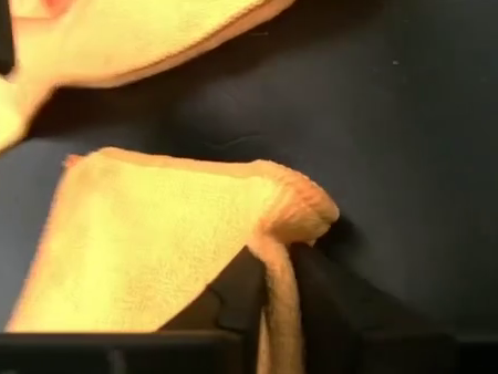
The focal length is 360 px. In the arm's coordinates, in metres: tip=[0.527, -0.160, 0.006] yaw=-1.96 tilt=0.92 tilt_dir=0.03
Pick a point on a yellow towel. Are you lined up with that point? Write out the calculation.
Yellow towel: at (157, 216)
Where the gripper would land if it went straight down: (278, 260)
Gap right in the image: about -0.054 m
Gap up in the image: about 0.028 m
Image right, in the arm's axes = (cos(yaw), sin(yaw)) = (cos(-1.96), sin(-1.96)) = (-0.379, -0.925)
Image up, in the arm's axes = (-sin(yaw), cos(yaw)) = (0.925, -0.379)
Move = gap right * image right + gap up * image up = -0.054 * (-0.379, -0.925) + 0.028 * (0.925, -0.379) = (0.046, 0.039) m
Goal = tip + move = (0.527, -0.160) + (0.046, 0.039) = (0.573, -0.121) m
Length of the move = sqrt(0.046^2 + 0.039^2) = 0.060 m
Lined up (within 0.02 m)? 0.060 >= 0.02, so no
